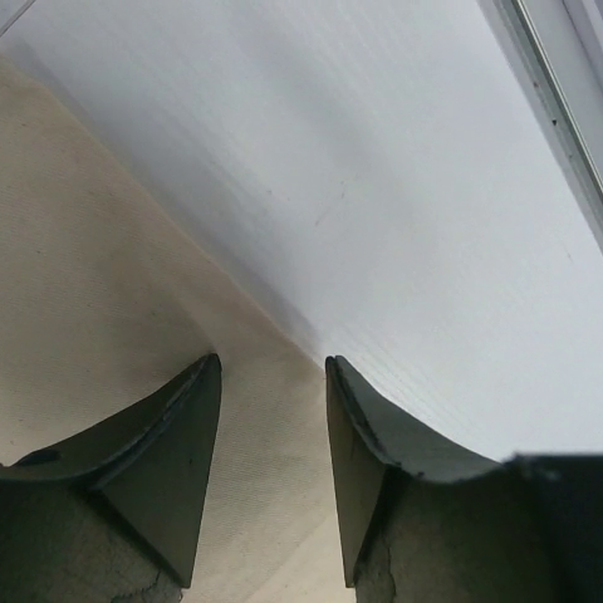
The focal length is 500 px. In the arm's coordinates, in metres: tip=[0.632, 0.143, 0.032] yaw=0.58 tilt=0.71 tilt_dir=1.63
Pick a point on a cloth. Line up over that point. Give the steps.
Cloth: at (50, 298)
Going straight down, the gripper lands at: (263, 353)
Offset right in the image: about -0.058 m
Offset up in the image: about 0.024 m
Image right, in the arm's axes = (cos(yaw), sin(yaw)) = (cos(0.58), sin(0.58)) = (0.836, 0.548)
Image up, in the arm's axes = (-sin(yaw), cos(yaw)) = (-0.548, 0.836)
Move = offset right * image right + offset up * image up = -0.058 * (0.836, 0.548) + 0.024 * (-0.548, 0.836) = (-0.062, -0.012) m
New position = tip + move = (0.632, 0.143) + (-0.062, -0.012) = (0.570, 0.131) m
Length of the move = sqrt((-0.062)^2 + (-0.012)^2) = 0.063 m
Already lined up (within 0.02 m)? 0.063 >= 0.02, so no
